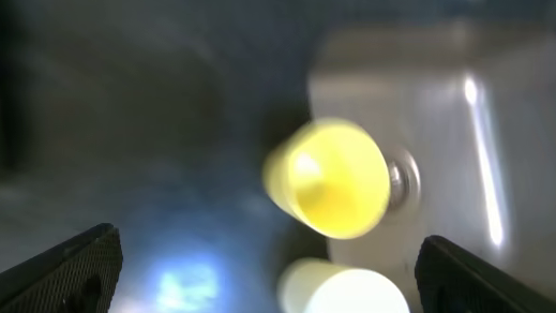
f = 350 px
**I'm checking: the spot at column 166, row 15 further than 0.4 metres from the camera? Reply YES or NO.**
NO.

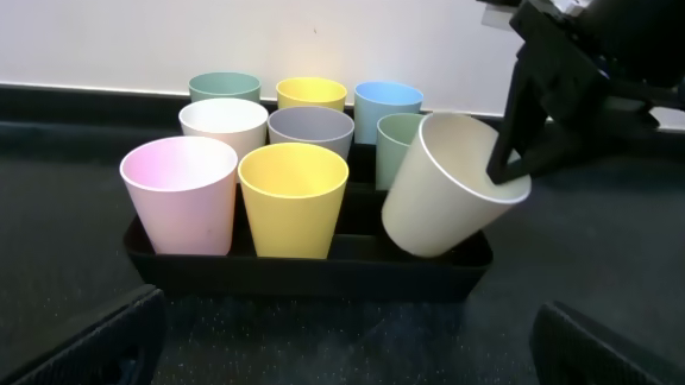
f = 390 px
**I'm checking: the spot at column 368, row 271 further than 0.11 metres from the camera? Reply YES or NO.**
YES.

